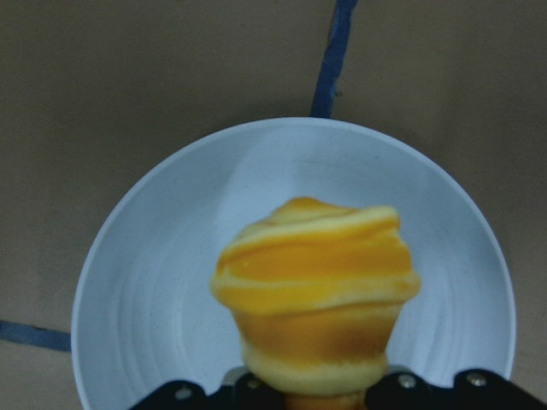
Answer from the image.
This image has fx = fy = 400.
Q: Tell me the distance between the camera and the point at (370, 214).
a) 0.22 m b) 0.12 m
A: b
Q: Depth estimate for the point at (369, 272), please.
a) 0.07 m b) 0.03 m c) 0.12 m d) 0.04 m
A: c
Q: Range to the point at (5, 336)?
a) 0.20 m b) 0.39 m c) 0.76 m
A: a
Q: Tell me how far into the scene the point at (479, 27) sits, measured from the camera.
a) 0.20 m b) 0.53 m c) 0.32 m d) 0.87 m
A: a
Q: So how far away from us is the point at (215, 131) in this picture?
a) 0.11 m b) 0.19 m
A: b
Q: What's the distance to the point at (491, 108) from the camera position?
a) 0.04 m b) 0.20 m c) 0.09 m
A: b
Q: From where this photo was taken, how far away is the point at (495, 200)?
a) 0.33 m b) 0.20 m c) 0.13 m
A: b
